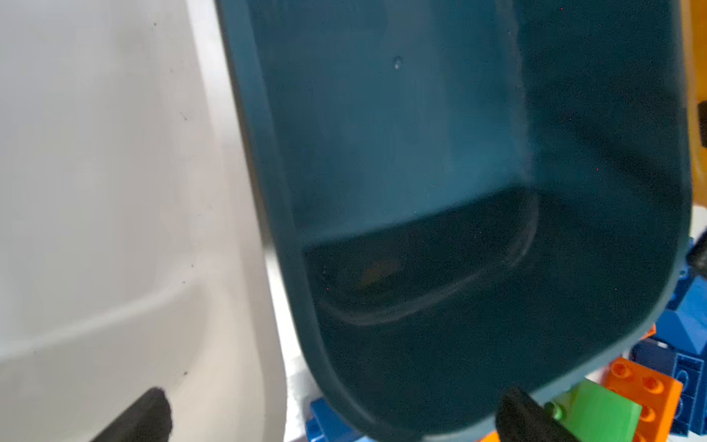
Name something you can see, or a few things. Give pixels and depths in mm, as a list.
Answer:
- white tub (60, 177): 109 mm
- teal tub (425, 124): 166 mm

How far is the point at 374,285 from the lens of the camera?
16.0 cm

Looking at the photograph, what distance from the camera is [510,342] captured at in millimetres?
136

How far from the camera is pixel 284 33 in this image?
0.134 metres

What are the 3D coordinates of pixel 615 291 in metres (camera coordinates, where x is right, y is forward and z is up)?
(0.107, 0.147, -0.027)

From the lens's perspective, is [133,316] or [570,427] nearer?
[133,316]

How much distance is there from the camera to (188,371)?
133 millimetres

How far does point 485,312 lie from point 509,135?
89mm

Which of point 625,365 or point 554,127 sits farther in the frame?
point 625,365

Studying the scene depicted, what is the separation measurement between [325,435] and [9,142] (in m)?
0.148

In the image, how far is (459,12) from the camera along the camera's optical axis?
168 mm

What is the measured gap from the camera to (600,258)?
16.0 cm

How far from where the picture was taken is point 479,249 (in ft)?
0.601

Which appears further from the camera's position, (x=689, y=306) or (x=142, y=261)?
(x=689, y=306)

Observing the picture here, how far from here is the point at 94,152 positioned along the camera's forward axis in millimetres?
113

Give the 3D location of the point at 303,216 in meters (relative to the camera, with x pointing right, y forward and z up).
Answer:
(-0.022, 0.143, 0.002)

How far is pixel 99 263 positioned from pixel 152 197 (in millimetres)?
28

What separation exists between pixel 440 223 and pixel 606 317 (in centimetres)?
7.2
